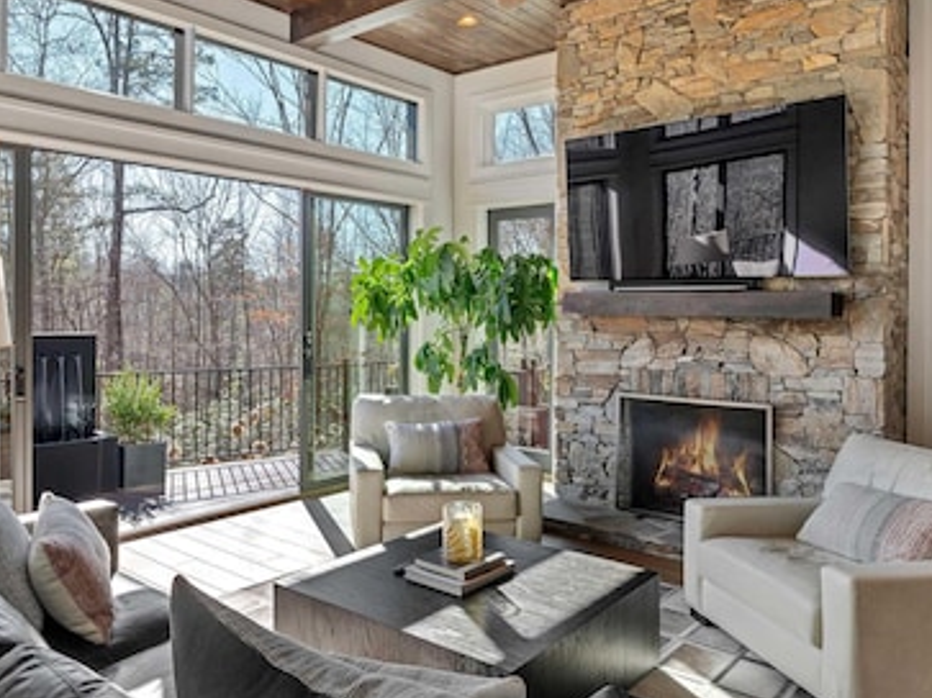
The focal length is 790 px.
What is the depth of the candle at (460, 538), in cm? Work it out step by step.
Edges: (462, 500), (462, 566)
True size ≈ 24.3 cm
Size in the image = 566 − 500 = 66 px
Depth = focal length × true size ÷ size in the image = 790 × 24.3 ÷ 66 = 290.9 cm
